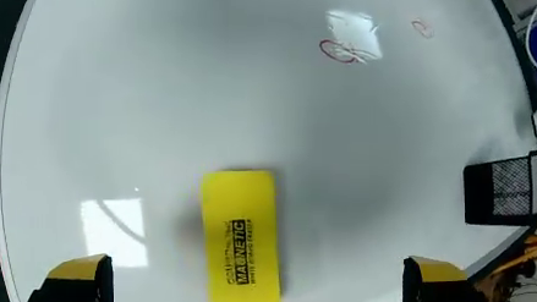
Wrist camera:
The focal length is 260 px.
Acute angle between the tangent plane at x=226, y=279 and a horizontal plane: 2°
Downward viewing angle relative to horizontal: 75°
